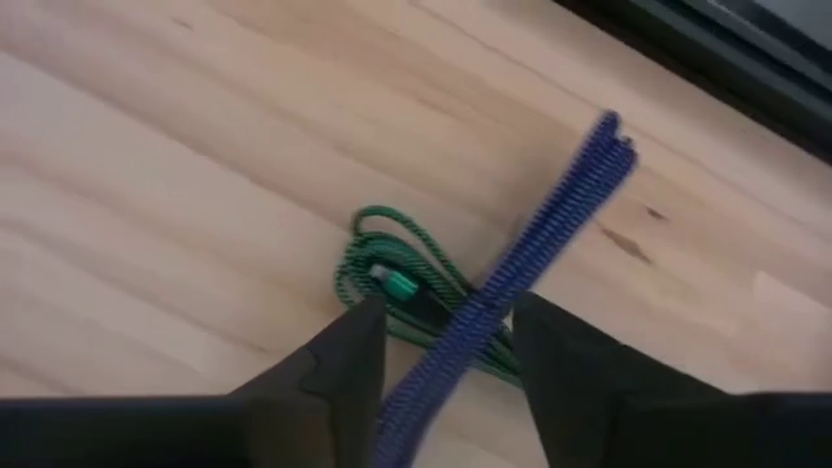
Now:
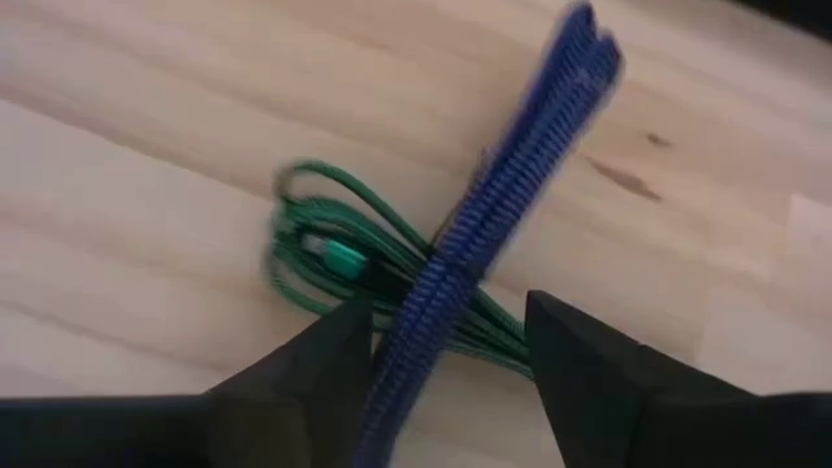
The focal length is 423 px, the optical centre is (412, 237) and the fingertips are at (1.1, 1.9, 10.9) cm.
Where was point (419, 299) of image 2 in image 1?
[459, 326]
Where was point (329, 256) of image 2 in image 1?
[388, 282]
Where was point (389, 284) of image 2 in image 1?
[434, 310]
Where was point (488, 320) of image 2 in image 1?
[505, 345]
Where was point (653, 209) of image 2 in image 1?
[643, 269]
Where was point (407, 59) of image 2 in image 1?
[465, 125]
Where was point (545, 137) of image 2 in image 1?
[571, 214]
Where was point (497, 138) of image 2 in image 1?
[535, 206]
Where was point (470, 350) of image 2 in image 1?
[487, 368]
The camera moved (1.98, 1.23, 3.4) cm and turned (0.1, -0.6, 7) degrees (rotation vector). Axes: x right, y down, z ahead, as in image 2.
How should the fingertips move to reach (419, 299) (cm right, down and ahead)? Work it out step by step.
Match in image 1: (459, 326)
Lens distortion: small
Corrected for the turn = (459, 326) rotated by (-0.1, 0.6, -7) degrees = (474, 320)
Disparity in x = 474 - 419 = 55 px
Pixels from centre = 474 - 412 = 62 px
Depth = (focal length * move right - pixels from centre * move ahead) / disparity = (423 * 1.98 - 62 * 3.4) / 55 = (837.54 - 210.8) / 55 = 626.74 / 55 = 11.4 cm
Right of the camera = (x - centre x) * depth / focal length = (419 - 412) * 11.4 / 423 = 0.2 cm
Down from the camera = (y - centre y) * depth / focal length = (299 - 237) * 11.4 / 423 = 1.7 cm
From the fingertips = (right, down, depth) - fingertips = (0.2, 1.7, 11.4) - (1.1, 1.9, 10.9) = (-0.9, -0.2, 0.5) cm
Would the fingertips close on that exact spot? maybe
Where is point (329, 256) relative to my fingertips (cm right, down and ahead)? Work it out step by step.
Match in image 1: (388, 282)
Lens distortion: small
Corrected for the turn = (388, 282) rotated by (-0.1, 0.6, -7) degrees = (398, 285)
Disparity in x = 398 - 329 = 69 px
Pixels from centre = 398 - 412 = -14 px
Depth = (focal length * move right - pixels from centre * move ahead) / disparity = (423 * 1.98 - (-14) * 3.4) / 69 = (837.54 - (-47.6)) / 69 = 885.14 / 69 = 12.8 cm
Right of the camera = (x - centre x) * depth / focal length = (329 - 412) * 12.8 / 423 = -2.5 cm
Down from the camera = (y - centre y) * depth / focal length = (256 - 237) * 12.8 / 423 = 0.6 cm
From the fingertips = (right, down, depth) - fingertips = (-2.5, 0.6, 12.8) - (1.1, 1.9, 10.9) = (-3.6, -1.3, 1.9) cm
Would the fingertips close on that exact spot? no
